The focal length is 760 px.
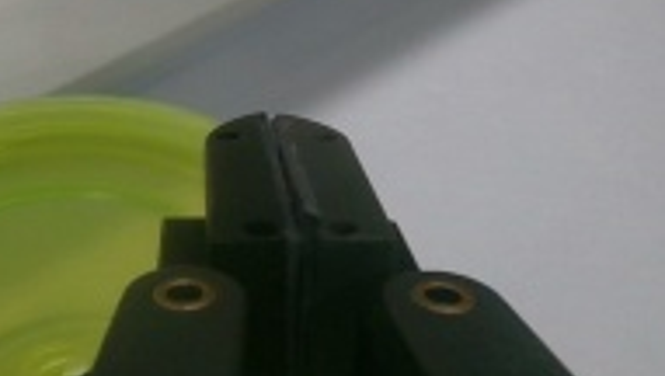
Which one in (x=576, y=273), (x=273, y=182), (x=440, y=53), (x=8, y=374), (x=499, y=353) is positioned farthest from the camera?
(x=440, y=53)

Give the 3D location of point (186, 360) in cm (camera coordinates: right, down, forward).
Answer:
(-1.3, 1.6, 6.7)

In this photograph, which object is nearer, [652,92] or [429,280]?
[429,280]

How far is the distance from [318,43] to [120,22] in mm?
66

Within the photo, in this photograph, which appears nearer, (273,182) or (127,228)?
(273,182)

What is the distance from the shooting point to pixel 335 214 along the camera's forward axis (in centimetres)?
9.3

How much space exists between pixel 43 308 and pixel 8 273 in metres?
0.014

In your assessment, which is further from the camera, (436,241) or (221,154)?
(436,241)

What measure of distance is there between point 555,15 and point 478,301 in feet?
0.735

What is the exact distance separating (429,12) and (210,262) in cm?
20.1

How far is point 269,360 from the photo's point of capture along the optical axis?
0.087 m

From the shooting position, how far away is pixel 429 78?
25.2 centimetres

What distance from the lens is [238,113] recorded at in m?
0.226

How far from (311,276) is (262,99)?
0.150 metres

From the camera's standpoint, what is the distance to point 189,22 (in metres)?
0.223

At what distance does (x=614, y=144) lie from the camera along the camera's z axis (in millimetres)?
252

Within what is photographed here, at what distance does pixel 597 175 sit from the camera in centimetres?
24.3

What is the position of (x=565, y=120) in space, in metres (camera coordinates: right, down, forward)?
(0.073, -0.021, 0.254)

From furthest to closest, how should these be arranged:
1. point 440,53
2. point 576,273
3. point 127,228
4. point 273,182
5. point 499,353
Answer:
point 440,53
point 576,273
point 127,228
point 273,182
point 499,353

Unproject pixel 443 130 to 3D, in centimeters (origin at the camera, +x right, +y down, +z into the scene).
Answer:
(3.3, -1.8, 24.0)

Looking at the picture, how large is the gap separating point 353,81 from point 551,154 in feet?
0.212

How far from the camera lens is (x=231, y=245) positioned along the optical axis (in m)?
0.087

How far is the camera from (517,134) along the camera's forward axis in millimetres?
246
